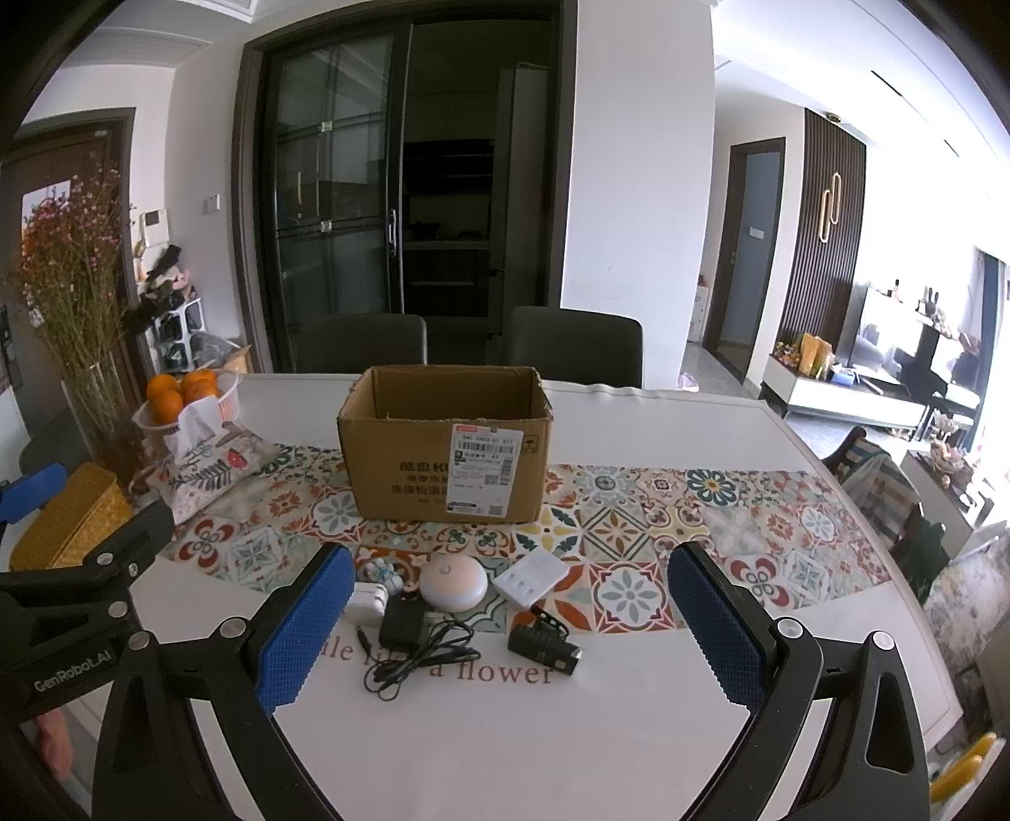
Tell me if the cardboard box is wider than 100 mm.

yes

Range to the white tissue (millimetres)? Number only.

459

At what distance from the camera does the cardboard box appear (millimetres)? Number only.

416

